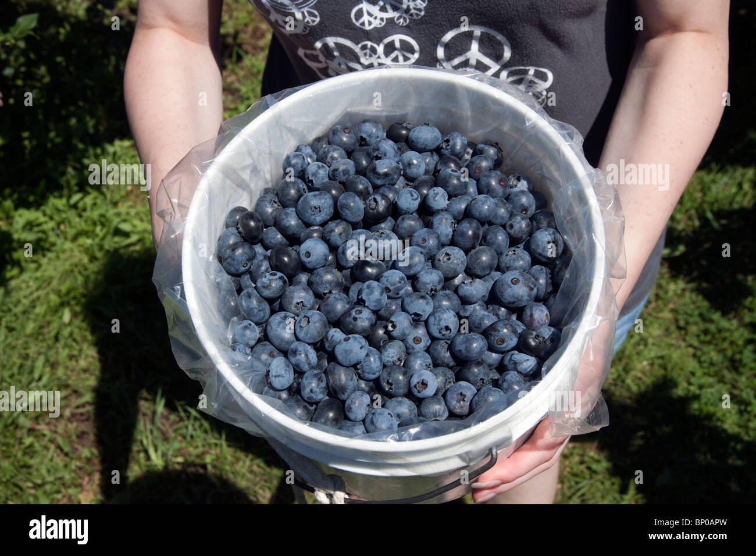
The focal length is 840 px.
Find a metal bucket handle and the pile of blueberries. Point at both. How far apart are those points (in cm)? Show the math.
Metal bucket handle: pixel (418, 496), depth ≈ 51.6 cm
Pile of blueberries: pixel (405, 301), depth ≈ 52.8 cm
Difference in the image plane ≈ 12.0 cm
Depth difference = 52.8 − 51.6 = 1.2 cm
Distance = √(difference in the image plane² + depth difference²) = √(12.0² + 1.2²) = 12.1 cm
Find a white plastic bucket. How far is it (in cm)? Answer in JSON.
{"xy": [264, 171], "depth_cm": 56.0}
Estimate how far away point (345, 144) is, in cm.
56.4
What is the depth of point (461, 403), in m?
0.49
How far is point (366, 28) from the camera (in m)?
0.55
